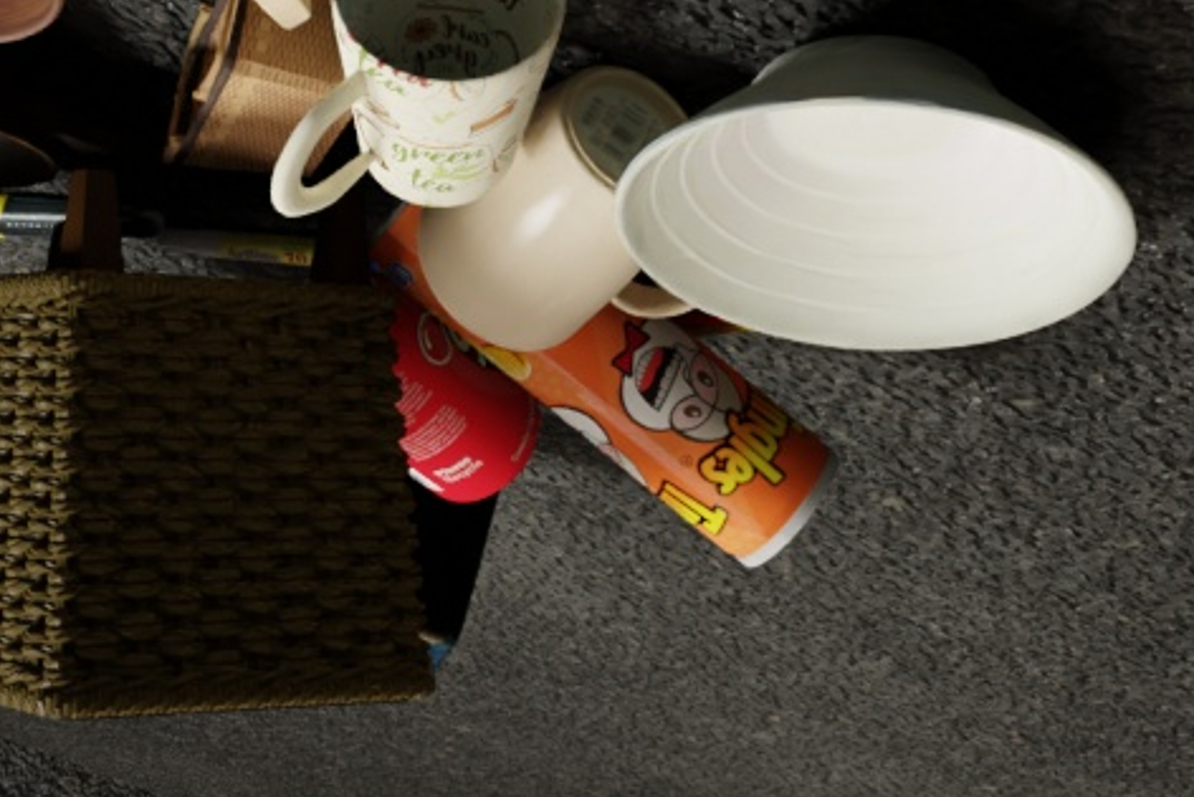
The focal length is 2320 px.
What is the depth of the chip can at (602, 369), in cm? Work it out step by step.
Edge pixels: (401, 209), (804, 529)
Physical size parallel to the image plane ~ 21.8 cm
Size in pixels = sqrt((804 - 401)**2 + (529 - 209)**2) = 515 px
Depth = focal length * physical size / size in pixels = 2320 * 21.8 / 515 = 98.2 cm
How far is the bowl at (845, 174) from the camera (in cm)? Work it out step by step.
Edge pixels: (614, 194), (1125, 194)
Physical size parallel to the image plane ~ 18.2 cm
Size in pixels = 1125 - 614 = 511 px
Depth = focal length * physical size / size in pixels = 2320 * 18.2 / 511 = 82.6 cm
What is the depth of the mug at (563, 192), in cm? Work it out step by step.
Edge pixels: (450, 321), (678, 106)
Physical size parallel to the image plane ~ 12.3 cm
Size in pixels = sqrt((678 - 450)**2 + (321 - 106)**2) = 313 px
Depth = focal length * physical size / size in pixels = 2320 * 12.3 / 313 = 91.2 cm
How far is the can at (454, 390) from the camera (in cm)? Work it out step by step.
Edge pixels: (400, 298), (490, 499)
Physical size parallel to the image plane ~ 11.1 cm
Size in pixels = sqrt((490 - 400)**2 + (499 - 298)**2) = 220 px
Depth = focal length * physical size / size in pixels = 2320 * 11.1 / 220 = 117.1 cm
